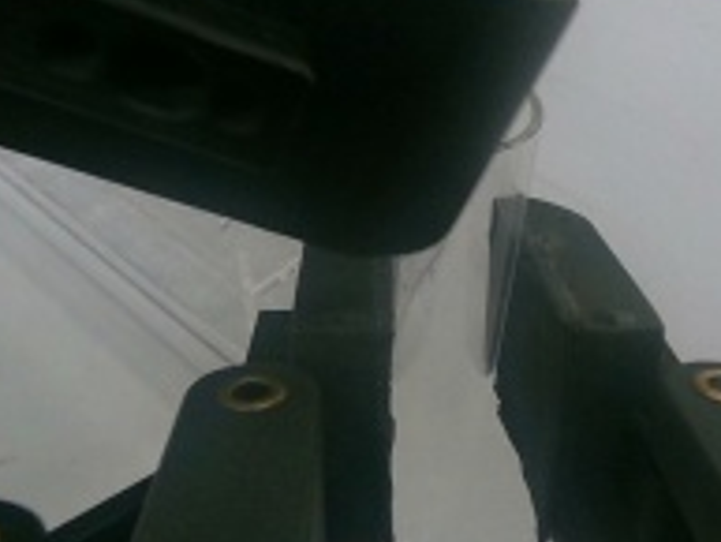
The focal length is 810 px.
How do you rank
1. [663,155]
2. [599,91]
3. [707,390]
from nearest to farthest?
[707,390]
[663,155]
[599,91]

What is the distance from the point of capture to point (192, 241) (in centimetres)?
24.7

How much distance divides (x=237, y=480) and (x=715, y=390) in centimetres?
4.3

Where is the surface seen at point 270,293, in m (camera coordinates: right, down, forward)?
(-0.024, 0.006, 0.224)

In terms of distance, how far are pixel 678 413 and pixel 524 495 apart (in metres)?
0.128

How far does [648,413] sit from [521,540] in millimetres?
117

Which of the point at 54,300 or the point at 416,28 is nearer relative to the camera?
the point at 416,28

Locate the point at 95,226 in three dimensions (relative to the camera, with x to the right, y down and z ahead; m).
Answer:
(-0.081, -0.014, 0.251)

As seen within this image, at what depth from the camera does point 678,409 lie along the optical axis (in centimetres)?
7.0

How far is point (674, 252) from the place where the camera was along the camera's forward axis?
24.8cm

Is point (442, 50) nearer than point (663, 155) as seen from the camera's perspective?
Yes

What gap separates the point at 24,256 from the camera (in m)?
0.243

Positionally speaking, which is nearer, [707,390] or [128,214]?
[707,390]

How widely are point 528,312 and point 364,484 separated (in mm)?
24

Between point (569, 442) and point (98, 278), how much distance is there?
0.186m

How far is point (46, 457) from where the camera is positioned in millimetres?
195

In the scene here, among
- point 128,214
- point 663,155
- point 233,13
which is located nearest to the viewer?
point 233,13

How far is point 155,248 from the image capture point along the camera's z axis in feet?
0.802

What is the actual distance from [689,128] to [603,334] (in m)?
0.247

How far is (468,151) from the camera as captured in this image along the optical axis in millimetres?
58

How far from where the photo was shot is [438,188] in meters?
0.060

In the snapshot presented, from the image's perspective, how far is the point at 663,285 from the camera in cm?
23.8

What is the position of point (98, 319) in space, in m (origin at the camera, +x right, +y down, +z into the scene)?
(-0.072, 0.013, 0.226)
